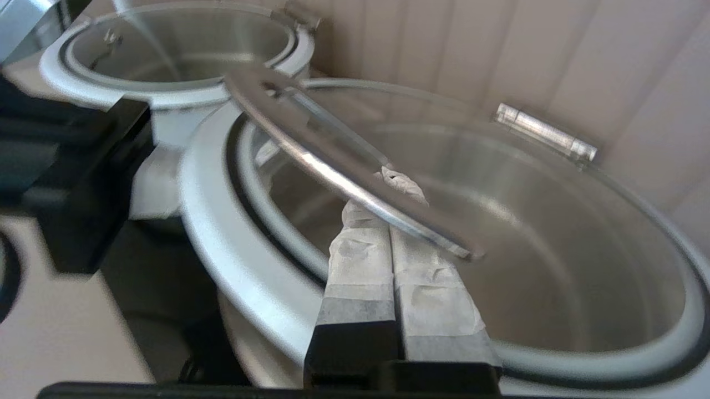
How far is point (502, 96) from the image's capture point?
1.437ft

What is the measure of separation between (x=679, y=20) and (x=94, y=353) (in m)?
0.577

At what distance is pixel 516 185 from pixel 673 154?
0.459 ft

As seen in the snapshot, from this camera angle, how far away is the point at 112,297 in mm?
345

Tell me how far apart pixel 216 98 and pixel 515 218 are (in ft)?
1.146

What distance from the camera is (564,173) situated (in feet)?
1.134

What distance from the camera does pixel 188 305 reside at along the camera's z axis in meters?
0.342

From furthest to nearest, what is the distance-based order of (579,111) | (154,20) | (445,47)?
(154,20)
(445,47)
(579,111)

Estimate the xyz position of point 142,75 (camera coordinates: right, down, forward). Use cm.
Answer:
(-34.0, -19.9, 56.2)

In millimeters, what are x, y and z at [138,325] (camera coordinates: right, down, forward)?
(-201, 116, 326)

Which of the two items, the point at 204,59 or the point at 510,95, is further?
the point at 204,59

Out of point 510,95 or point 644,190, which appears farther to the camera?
point 510,95

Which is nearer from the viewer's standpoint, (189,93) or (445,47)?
(189,93)

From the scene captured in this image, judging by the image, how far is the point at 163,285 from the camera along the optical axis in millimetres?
355

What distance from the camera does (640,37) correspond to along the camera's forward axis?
321 mm

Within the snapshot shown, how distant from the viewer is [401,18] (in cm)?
50.5

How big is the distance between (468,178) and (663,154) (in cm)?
18.3

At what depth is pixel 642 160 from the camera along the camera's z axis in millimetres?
354

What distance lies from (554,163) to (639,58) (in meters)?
0.118

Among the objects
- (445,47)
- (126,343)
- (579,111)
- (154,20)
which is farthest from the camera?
(154,20)

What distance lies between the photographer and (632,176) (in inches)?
14.42

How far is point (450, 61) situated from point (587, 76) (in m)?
0.168

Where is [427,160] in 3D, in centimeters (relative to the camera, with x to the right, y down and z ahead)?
(8.2, -4.5, 41.2)
